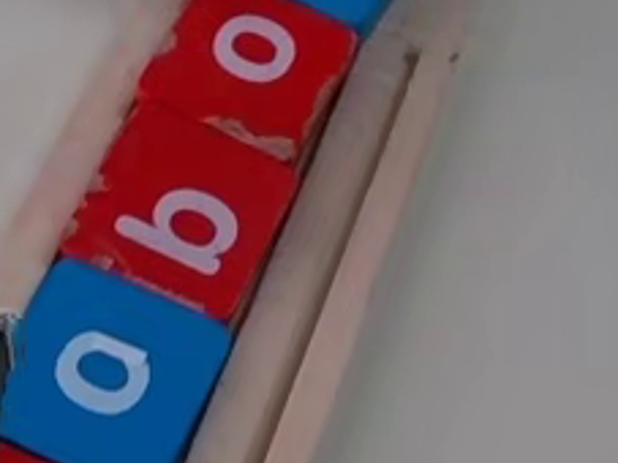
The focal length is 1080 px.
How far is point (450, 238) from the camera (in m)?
0.196
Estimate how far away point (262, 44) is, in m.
0.200
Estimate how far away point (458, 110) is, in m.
0.208
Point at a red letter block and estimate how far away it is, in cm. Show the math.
Position in the image: (183, 208)
Edges: (98, 174), (269, 246)
Span in the image = √((269 − 98)² + (246 − 174)²) = 186 px
Actual span ≈ 3.2 cm
Depth = focal length × actual span ÷ span in the image = 1080 × 3.2 ÷ 186 = 18.6 cm
